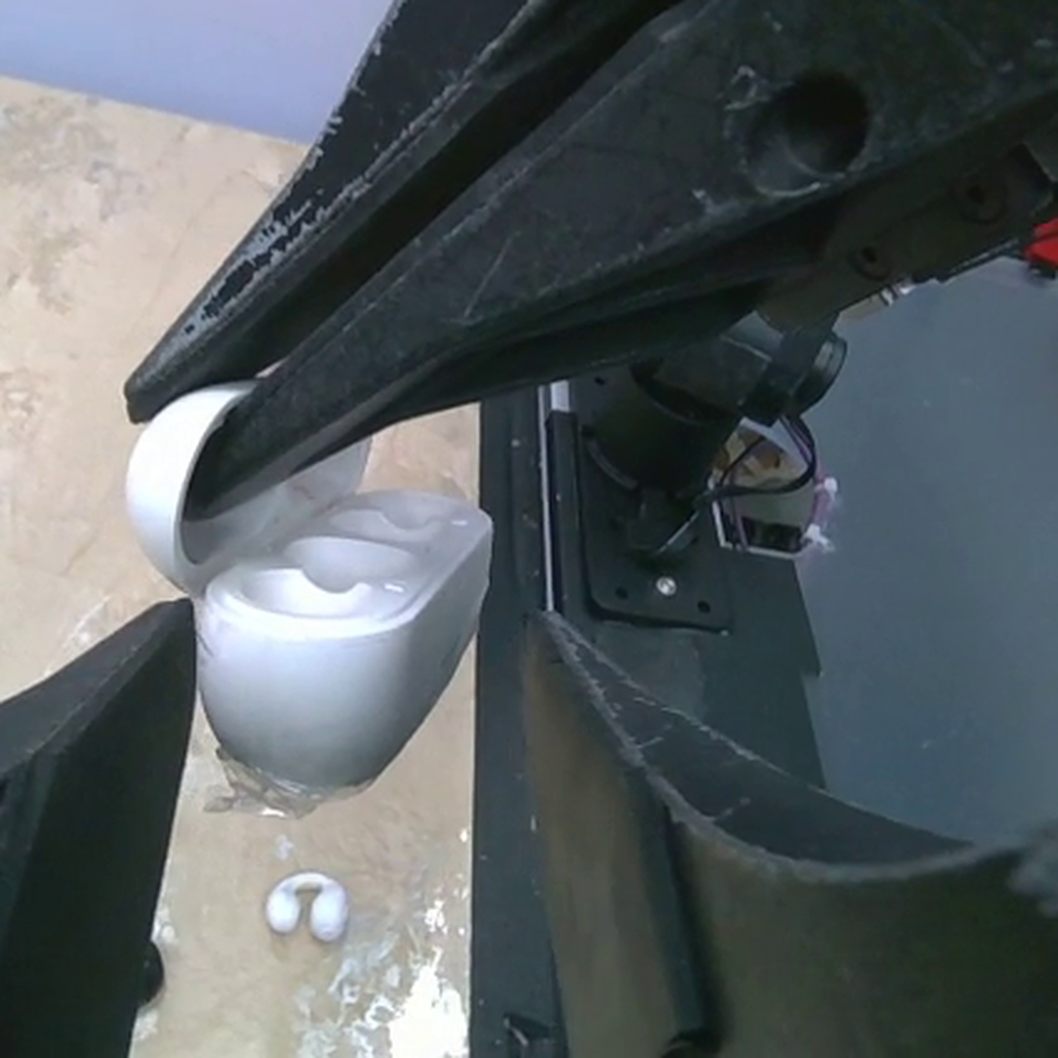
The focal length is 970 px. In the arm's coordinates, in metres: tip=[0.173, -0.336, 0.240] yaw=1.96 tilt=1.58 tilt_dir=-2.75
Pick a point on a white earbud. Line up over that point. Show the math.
White earbud: pixel (329, 915)
Going straight down, the gripper lands at: (354, 629)
Gap right in the picture ~ 0.023 m (as if seen from straight overhead; perspective puts the point's pixel left of the landing spot)
Gap up in the picture ~ 0.028 m (as if seen from straight overhead; perspective puts the point's pixel below the landing spot)
Picture right, in the arm's axes = (cos(yaw), sin(yaw)) = (cos(1.96), sin(1.96)) = (-0.379, 0.925)
Picture up, in the arm's axes = (-sin(yaw), cos(yaw)) = (-0.925, -0.379)
Move = gap right * picture right + gap up * picture up = 0.023 * (-0.379, 0.925) + 0.028 * (-0.925, -0.379) = (-0.035, 0.011) m
Target = tip + move = (0.173, -0.336) + (-0.035, 0.011) = (0.138, -0.325) m
Distance to move = sqrt((-0.035)**2 + 0.011**2) = 0.037 m
Lined up before moving (within 0.02 m)? 0.037 >= 0.02, so no
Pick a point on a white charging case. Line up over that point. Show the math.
White charging case: pixel (339, 597)
Going straight down, the gripper lands at: (354, 629)
Gap right in the picture ~ -0.006 m
Gap up in the picture ~ -0.019 m (as if seen from straight overhead; perspective puts the point's pixel above the landing spot)
Picture right, in the arm's axes = (cos(yaw), sin(yaw)) = (cos(1.96), sin(1.96)) = (-0.379, 0.925)
Picture up, in the arm's axes = (-sin(yaw), cos(yaw)) = (-0.925, -0.379)
Move = gap right * picture right + gap up * picture up = -0.006 * (-0.379, 0.925) + (-0.019) * (-0.925, -0.379) = (0.020, 0.002) m
Target = tip + move = (0.173, -0.336) + (0.020, 0.002) = (0.193, -0.334) m
Distance to move = sqrt(0.020**2 + 0.002**2) = 0.02010 m
Lined up before moving (within 0.02 m)? 0.02010 >= 0.02, so no
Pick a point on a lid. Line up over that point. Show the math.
Lid: pixel (189, 550)
Going straight down, the gripper lands at: (354, 629)
Gap right in the picture ~ -0.024 m
Gap up in the picture ~ -0.015 m (as if seen from straight overhead; perspective puts the point's pixel above the landing spot)
Picture right, in the arm's axes = (cos(yaw), sin(yaw)) = (cos(1.96), sin(1.96)) = (-0.379, 0.925)
Picture up, in the arm's axes = (-sin(yaw), cos(yaw)) = (-0.925, -0.379)
Move = gap right * picture right + gap up * picture up = -0.024 * (-0.379, 0.925) + (-0.015) * (-0.925, -0.379) = (0.023, -0.017) m
Target = tip + move = (0.173, -0.336) + (0.023, -0.017) = (0.196, -0.353) m
Distance to move = sqrt(0.023**2 + (-0.017)**2) = 0.029 m
Lined up before moving (within 0.02 m)? 0.029 >= 0.02, so no
